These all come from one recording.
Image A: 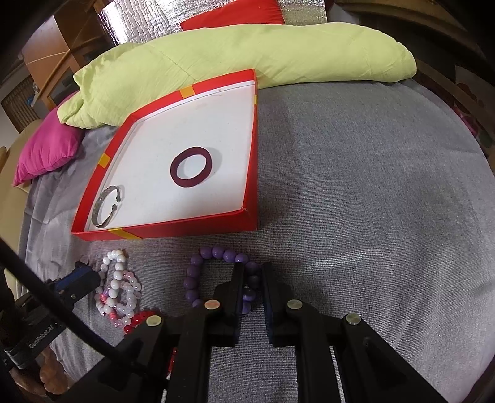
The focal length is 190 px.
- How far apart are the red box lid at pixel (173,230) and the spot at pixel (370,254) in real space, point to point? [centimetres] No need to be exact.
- 15 cm.
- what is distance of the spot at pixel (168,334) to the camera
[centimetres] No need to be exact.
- 6 cm.
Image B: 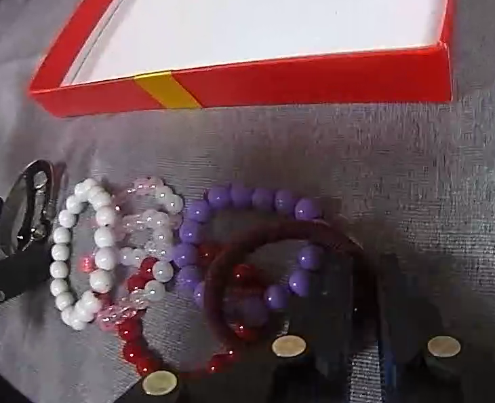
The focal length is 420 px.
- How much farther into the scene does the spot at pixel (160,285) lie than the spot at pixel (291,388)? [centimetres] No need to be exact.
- 9 cm.
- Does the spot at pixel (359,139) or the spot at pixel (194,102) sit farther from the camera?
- The spot at pixel (194,102).
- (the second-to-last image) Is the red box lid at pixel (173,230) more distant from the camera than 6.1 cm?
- Yes.
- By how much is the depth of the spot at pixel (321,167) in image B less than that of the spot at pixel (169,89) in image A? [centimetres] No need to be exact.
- 11 cm.
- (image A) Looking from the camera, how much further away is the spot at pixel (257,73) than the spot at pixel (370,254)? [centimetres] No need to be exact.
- 13 cm.
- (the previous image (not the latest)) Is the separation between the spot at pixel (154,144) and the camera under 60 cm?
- Yes.
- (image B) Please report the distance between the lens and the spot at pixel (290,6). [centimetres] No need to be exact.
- 20 cm.
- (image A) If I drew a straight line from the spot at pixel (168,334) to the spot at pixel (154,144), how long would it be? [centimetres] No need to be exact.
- 26 cm.
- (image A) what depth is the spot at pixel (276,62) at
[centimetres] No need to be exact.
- 22 cm.
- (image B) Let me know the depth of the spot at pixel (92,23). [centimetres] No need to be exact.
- 29 cm.
